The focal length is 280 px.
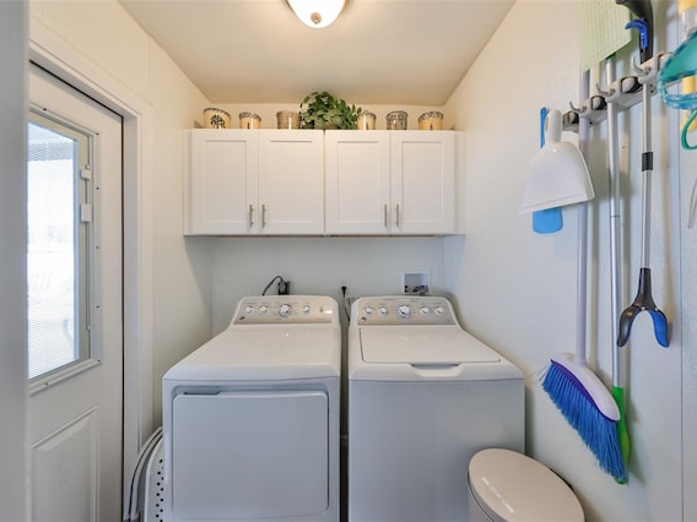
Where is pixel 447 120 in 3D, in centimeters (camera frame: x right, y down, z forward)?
(72, -101, 203)

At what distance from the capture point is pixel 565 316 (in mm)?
922

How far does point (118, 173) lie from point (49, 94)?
36 cm

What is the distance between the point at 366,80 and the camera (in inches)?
70.1

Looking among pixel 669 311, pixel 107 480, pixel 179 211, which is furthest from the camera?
pixel 179 211

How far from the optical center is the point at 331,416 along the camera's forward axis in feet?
3.73

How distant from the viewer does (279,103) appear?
2061 millimetres

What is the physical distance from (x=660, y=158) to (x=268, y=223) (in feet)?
5.37

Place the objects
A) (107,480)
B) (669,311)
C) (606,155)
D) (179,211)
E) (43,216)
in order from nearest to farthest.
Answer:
1. (669,311)
2. (606,155)
3. (43,216)
4. (107,480)
5. (179,211)

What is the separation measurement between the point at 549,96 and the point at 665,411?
100 centimetres

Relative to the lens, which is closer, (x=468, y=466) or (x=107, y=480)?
(x=468, y=466)

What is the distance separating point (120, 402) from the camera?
137 cm

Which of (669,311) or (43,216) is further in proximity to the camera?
(43,216)

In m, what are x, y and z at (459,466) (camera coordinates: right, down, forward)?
(0.43, 0.79, 1.09)

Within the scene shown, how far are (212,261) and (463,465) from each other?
1922 millimetres

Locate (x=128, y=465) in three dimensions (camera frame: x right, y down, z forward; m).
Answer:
(-1.02, 0.95, 1.37)

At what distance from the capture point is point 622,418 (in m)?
0.70

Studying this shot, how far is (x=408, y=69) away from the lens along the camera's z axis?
1.68 m

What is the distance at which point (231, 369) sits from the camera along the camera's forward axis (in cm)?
115

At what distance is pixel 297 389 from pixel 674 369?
1.10 meters

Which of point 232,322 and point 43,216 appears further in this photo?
point 232,322

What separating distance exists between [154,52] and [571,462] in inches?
98.5

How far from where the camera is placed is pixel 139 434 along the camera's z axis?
138 centimetres
